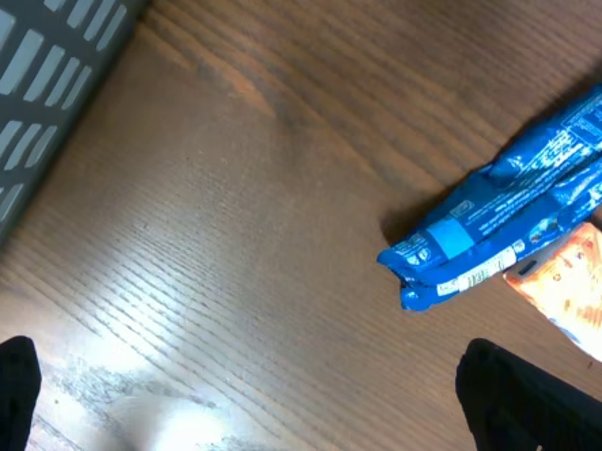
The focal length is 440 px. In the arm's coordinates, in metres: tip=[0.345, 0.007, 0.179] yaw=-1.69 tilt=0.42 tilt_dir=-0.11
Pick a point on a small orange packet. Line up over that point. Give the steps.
Small orange packet: at (599, 296)
Going straight down, the gripper lands at: (244, 247)
Offset right in the image ≈ 0.205 m
Offset up in the image ≈ -0.022 m
Image right, in the arm's axes = (cos(yaw), sin(yaw)) = (cos(-1.69), sin(-1.69)) = (-0.119, -0.993)
Image up, in the arm's axes = (-sin(yaw), cos(yaw)) = (0.993, -0.119)
Move = offset right × image right + offset up × image up = 0.205 × (-0.119, -0.993) + (-0.022) × (0.993, -0.119) = (-0.046, -0.201) m
New position = tip + move = (0.345, 0.007) + (-0.046, -0.201) = (0.299, -0.194) m
Distance to move = √((-0.046)² + (-0.201)²) = 0.206 m
Already lined up (within 0.02 m)? 0.206 ≥ 0.02, so no
